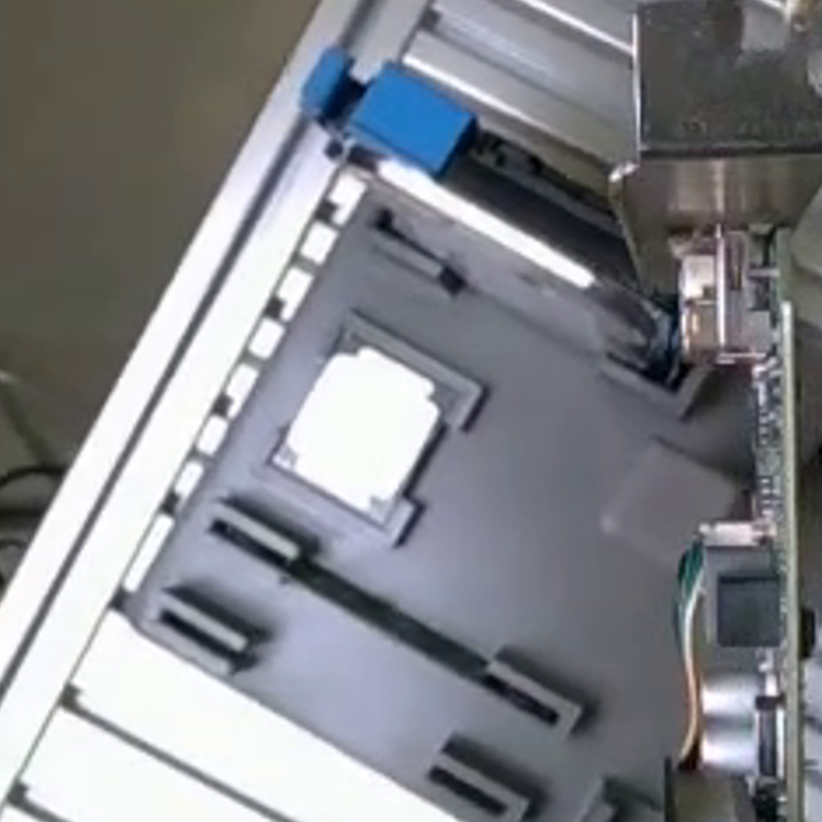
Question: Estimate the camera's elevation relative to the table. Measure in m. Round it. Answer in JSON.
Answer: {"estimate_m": 0.50}

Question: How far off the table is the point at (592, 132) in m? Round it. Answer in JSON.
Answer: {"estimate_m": 0.00}

